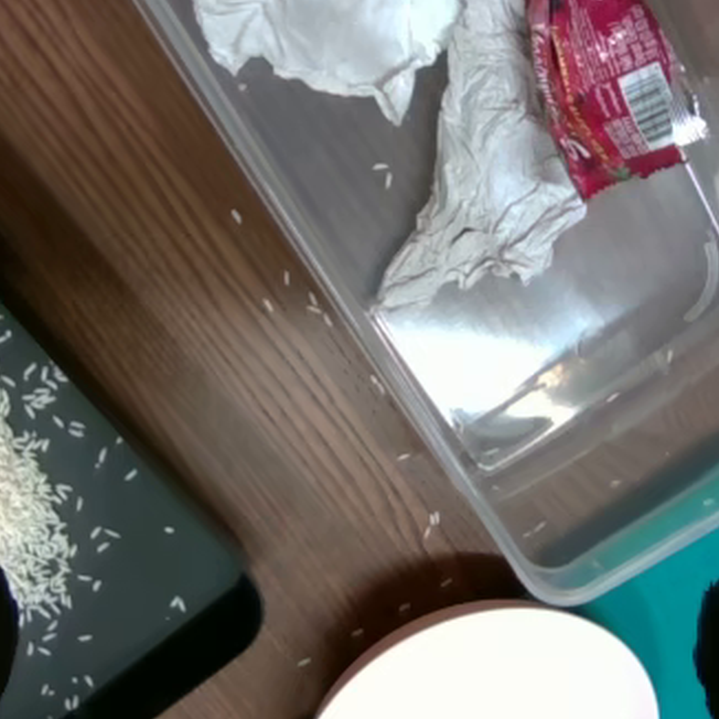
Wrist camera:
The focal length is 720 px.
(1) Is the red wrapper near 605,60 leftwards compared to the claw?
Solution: No.
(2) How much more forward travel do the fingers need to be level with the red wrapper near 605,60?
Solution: Approx. 231 mm.
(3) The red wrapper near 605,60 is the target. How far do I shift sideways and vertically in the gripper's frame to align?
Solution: Right: 97 mm, then up: 51 mm.
